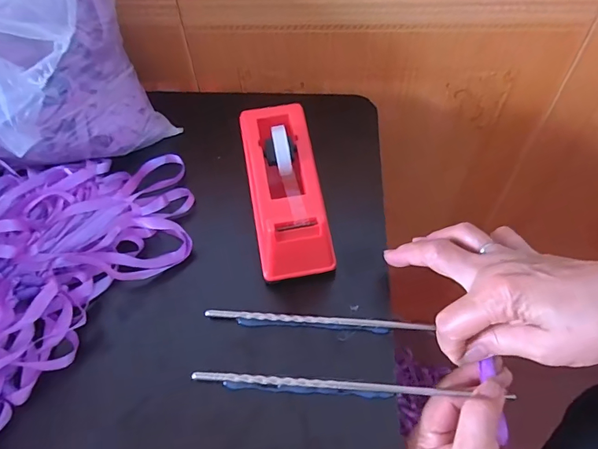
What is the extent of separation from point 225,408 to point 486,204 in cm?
54.0

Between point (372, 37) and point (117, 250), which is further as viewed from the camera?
point (372, 37)

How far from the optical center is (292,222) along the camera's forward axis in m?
0.31

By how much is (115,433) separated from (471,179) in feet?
1.93

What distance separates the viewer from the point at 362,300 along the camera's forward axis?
0.34m

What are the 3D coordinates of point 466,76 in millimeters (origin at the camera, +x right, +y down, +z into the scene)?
(205, -181, 512)

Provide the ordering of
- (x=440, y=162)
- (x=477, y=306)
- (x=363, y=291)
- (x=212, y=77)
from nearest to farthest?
1. (x=477, y=306)
2. (x=363, y=291)
3. (x=212, y=77)
4. (x=440, y=162)

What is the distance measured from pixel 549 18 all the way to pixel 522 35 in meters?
0.03

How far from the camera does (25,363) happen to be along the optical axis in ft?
1.02

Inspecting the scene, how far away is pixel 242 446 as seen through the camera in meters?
0.27

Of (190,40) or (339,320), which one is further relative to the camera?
(190,40)

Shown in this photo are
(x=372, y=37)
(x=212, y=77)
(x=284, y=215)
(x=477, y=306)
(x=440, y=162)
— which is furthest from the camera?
(x=440, y=162)

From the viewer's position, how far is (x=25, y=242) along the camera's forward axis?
0.35m

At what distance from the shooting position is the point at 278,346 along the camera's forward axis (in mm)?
316

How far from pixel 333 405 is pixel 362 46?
0.39 metres

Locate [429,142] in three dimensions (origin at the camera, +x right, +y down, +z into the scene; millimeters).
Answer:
(211, -132, 674)

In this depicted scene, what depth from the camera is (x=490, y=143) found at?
2.025ft

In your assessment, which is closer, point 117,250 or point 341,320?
point 341,320

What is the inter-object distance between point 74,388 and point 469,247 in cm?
30.2

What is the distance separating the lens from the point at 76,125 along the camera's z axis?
15.88 inches

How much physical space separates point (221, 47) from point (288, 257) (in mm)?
311

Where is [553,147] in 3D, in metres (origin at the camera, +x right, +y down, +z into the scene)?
(0.354, -0.107, 0.583)

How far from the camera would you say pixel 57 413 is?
0.29 meters
